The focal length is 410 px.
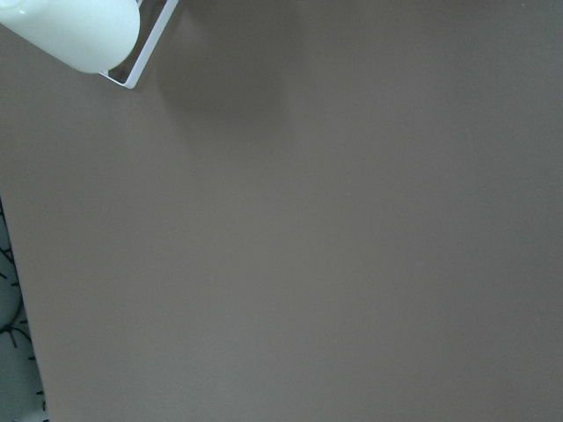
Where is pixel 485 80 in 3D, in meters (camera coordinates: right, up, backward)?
(0.175, 0.115, -0.351)

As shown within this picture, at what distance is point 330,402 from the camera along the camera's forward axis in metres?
0.39

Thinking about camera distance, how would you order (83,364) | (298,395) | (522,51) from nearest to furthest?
(522,51) < (298,395) < (83,364)

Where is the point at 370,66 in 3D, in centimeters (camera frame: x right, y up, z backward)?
(8.0, 13.2, -36.8)

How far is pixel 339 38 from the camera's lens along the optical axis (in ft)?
1.22

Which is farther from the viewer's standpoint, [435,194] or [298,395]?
[298,395]

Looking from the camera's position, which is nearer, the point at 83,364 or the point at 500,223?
the point at 500,223

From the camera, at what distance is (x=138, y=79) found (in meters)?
0.41

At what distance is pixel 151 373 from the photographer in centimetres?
42.5

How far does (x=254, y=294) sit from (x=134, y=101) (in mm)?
228

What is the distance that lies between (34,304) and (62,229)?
92 millimetres

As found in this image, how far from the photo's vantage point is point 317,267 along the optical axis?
0.39 metres

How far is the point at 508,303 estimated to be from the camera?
14.10 inches

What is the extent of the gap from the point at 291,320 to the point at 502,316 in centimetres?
18.9

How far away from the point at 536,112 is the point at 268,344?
0.32 metres

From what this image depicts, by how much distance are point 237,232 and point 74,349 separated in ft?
0.74

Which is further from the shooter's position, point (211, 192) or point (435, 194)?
point (211, 192)

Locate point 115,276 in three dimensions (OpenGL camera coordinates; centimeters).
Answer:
(-17.3, -6.6, -42.6)

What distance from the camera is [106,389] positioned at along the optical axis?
436 millimetres

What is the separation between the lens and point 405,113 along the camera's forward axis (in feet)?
1.20

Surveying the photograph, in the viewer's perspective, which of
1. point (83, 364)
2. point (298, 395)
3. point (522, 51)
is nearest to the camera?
point (522, 51)

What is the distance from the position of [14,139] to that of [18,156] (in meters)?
0.02

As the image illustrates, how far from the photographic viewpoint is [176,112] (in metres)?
0.41
